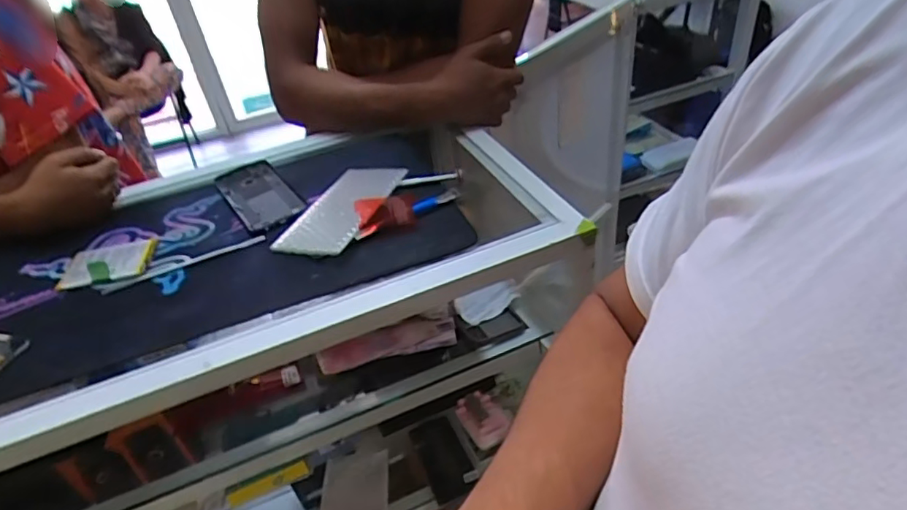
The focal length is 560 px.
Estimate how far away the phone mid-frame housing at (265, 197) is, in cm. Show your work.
Opposite edges: (240, 167), (282, 223)
True size ~ 8.7 cm
Size in the image = sqrt((282 - 240)**2 + (223 - 167)**2) = 70 px
Distance = focal length * true size / size in the image = 560 * 8.7 / 70 = 69.6 cm
